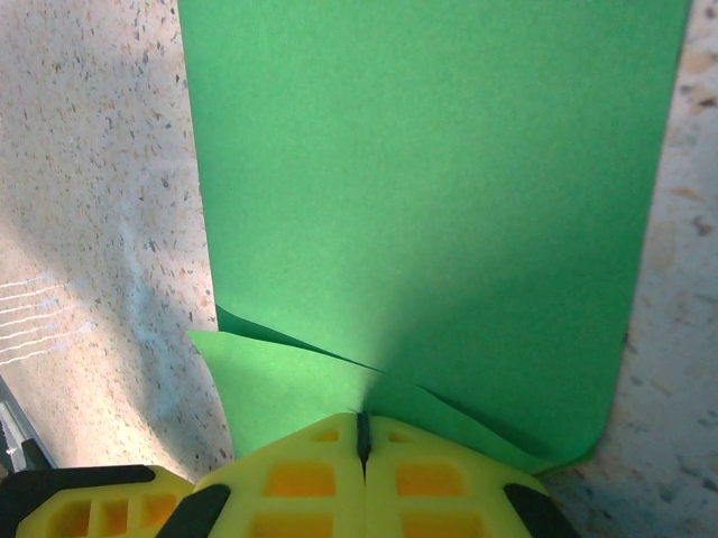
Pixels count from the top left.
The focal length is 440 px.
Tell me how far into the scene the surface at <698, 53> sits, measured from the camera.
about 0.046 m
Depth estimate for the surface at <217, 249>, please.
about 0.120 m
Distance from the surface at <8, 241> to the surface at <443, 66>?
about 0.370 m
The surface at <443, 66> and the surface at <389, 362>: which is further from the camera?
the surface at <389, 362>
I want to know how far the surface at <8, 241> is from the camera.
about 0.318 m
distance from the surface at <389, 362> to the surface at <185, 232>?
about 0.079 m
